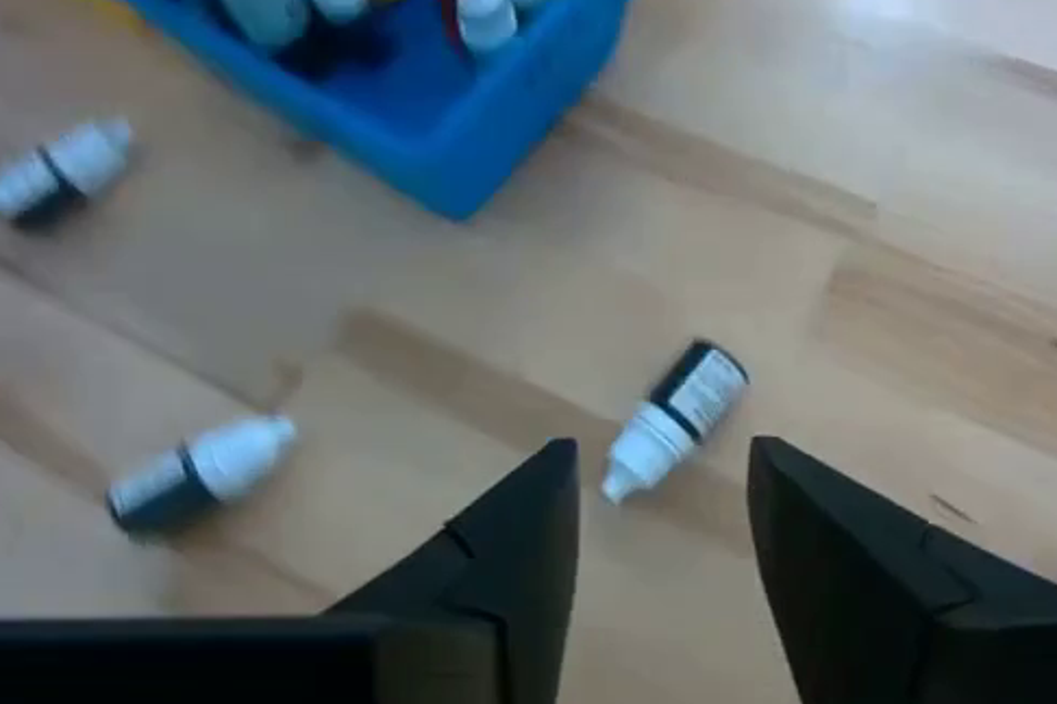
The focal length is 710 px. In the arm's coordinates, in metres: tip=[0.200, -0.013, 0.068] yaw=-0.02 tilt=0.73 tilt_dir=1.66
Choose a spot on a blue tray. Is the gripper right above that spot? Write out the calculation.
Blue tray: at (464, 118)
Going straight down, the gripper lands at: (683, 539)
Gap right in the picture ≈ -0.050 m
Gap up in the picture ≈ 0.094 m
Picture right, in the arm's axes = (cos(yaw), sin(yaw)) = (cos(-0.02), sin(-0.02)) = (1.000, -0.020)
Picture up, in the arm's axes = (-sin(yaw), cos(yaw)) = (0.020, 1.000)
Move = gap right · picture right + gap up · picture up = -0.050 · (1.000, -0.020) + 0.094 · (0.020, 1.000) = (-0.048, 0.095) m
Goal = tip + move = (0.200, -0.013) + (-0.048, 0.095) = (0.152, 0.082) m
Distance to move = √((-0.048)² + 0.095²) = 0.106 m
Lined up (within 0.02 m)? 0.106 ≥ 0.02, so no
